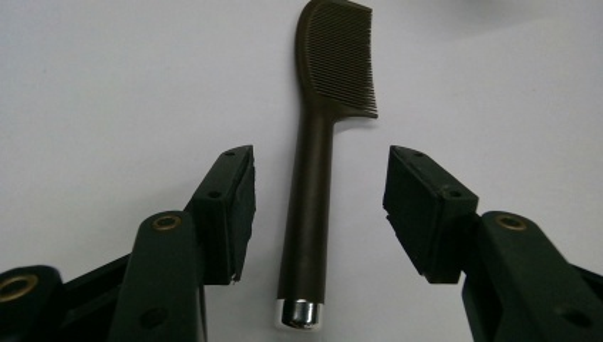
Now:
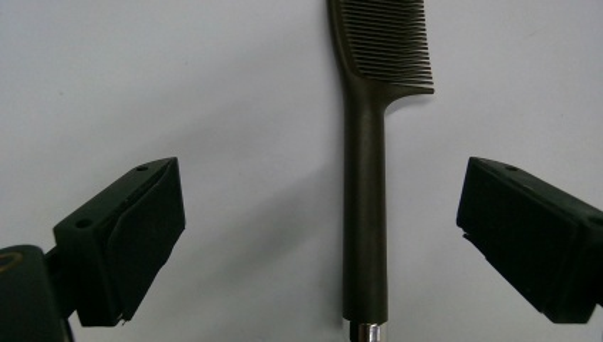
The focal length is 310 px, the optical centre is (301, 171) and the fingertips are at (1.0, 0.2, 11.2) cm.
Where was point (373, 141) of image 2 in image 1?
[322, 141]
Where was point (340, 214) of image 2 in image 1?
[286, 206]
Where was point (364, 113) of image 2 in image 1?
[317, 118]
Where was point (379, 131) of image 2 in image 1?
[327, 133]
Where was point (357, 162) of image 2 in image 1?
[306, 156]
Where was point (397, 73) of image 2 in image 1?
[347, 96]
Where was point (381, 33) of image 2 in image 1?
[336, 64]
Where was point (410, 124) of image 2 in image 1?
[358, 142]
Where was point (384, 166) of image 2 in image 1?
[331, 164]
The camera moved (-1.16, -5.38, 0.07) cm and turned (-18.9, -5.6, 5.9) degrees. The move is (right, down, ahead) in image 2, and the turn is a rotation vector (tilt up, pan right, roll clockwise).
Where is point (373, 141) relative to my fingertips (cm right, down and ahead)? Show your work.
Same point in image 1: (322, 141)
Lens distortion: small
Without the rotation = (322, 141) rotated by (18.9, 5.6, -5.9) degrees = (347, 25)
Shift in y = 25 - 141 = -116 px
Pixels from centre = 25 - 171 = -146 px
Depth = (focal length · move down - pixels from centre · move ahead) / shift = (310 · (-5.38) - (-146) · 0.07) / (-116) = (-1667.8 - (-10.22)) / (-116) = -1657.58 / (-116) = 14.3 cm
Right of the camera = (x - centre x) · depth / focal length = (373 - 301) · 14.3 / 310 = 3.3 cm
Down from the camera = (y - centre y) · depth / focal length = (141 - 171) · 14.3 / 310 = -1.4 cm
Offset = (right, down, depth) - fingertips = (3.3, -1.4, 14.3) - (1.0, 0.2, 11.2) = (2.3, -1.6, 3.1) cm
If I closed now, would that point be between the fingertips? no
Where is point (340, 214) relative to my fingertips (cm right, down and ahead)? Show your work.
Same point in image 1: (286, 206)
Lens distortion: small
Without the rotation = (286, 206) rotated by (18.9, 5.6, -5.9) degrees = (315, 102)
Shift in y = 102 - 214 = -112 px
Pixels from centre = 102 - 171 = -69 px
Depth = (focal length · move down - pixels from centre · move ahead) / shift = (310 · (-5.38) - (-69) · 0.07) / (-112) = (-1667.8 - (-4.83)) / (-112) = -1662.97 / (-112) = 14.8 cm
Right of the camera = (x - centre x) · depth / focal length = (340 - 301) · 14.8 / 310 = 1.9 cm
Down from the camera = (y - centre y) · depth / focal length = (214 - 171) · 14.8 / 310 = 2.1 cm
Offset = (right, down, depth) - fingertips = (1.9, 2.1, 14.8) - (1.0, 0.2, 11.2) = (0.9, 1.9, 3.6) cm
If I closed now, would that point be between the fingertips? no
